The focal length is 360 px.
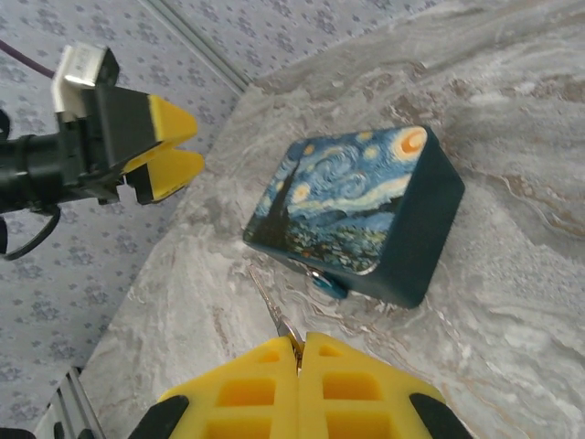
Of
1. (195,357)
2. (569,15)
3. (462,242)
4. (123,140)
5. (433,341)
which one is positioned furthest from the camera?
(195,357)

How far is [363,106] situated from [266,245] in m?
0.258

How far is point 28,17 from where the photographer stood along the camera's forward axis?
0.626 meters

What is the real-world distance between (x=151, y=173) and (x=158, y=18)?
0.583 metres

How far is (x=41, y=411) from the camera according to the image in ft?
2.212

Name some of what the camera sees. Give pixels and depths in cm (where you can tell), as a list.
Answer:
- starry-night box (352, 198): 28.6 cm
- thin metal key (270, 309)
- small blue padlock (328, 285): 32.4 cm

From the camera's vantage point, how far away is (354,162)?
1.006ft

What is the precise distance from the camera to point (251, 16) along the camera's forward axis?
27.31 inches

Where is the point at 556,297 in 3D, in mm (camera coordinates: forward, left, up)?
(224, -167, -49)

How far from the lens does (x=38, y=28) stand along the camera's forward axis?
2.088 ft

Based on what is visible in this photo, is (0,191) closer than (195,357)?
Yes

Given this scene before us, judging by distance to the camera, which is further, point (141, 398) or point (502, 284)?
point (141, 398)

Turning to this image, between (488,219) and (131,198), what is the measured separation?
2.232 ft

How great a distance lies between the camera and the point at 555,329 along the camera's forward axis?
217mm

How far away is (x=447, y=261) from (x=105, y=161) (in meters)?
0.266

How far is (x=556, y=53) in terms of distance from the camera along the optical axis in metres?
0.317

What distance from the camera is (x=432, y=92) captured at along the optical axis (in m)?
0.399

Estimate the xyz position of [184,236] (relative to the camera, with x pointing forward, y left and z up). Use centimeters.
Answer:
(65.0, 20.0, -3.0)
